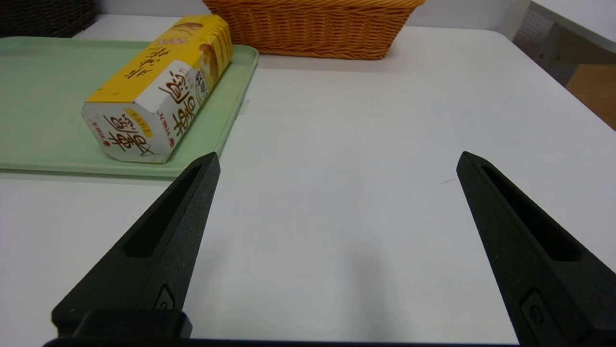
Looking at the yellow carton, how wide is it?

Looks like 75 millimetres.

